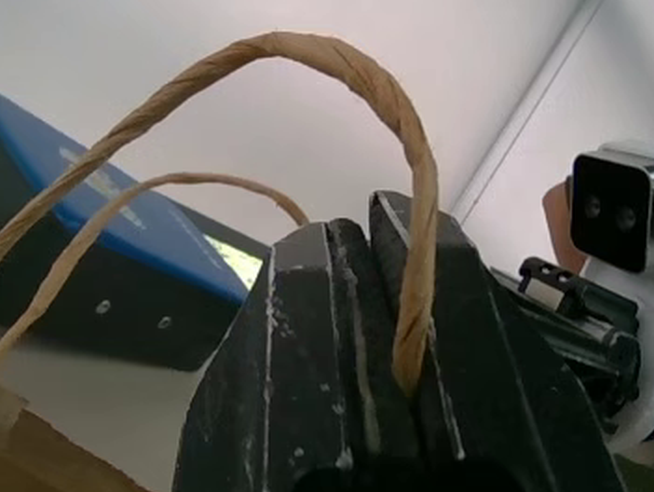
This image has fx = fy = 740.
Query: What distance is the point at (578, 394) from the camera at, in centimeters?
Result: Seen from the camera, the point at (578, 394) lies at a depth of 6.4 cm.
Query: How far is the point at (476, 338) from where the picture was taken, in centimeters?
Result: The point at (476, 338) has a depth from the camera of 6.5 cm.
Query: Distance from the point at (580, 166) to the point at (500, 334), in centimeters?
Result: Going straight from the point at (500, 334) to the point at (580, 166) covers 23.1 cm.
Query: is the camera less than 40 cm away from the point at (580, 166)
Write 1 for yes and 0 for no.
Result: 1
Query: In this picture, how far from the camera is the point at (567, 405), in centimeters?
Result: The point at (567, 405) is at a depth of 6.3 cm.
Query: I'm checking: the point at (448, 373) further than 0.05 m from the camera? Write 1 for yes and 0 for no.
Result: 1
